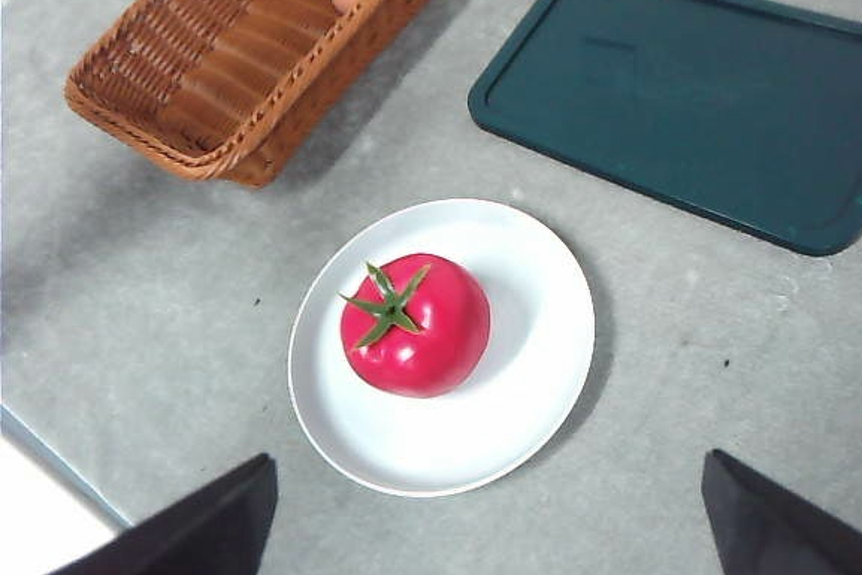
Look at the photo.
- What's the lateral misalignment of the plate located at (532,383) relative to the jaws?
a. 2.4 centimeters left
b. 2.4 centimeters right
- b.
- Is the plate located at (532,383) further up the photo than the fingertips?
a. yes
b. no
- a.
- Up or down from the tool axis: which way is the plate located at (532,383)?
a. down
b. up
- a.
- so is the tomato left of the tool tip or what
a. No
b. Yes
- b.
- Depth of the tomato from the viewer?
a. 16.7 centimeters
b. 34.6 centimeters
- b.
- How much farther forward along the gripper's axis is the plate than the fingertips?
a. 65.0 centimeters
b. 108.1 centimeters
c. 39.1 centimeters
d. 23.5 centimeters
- d.
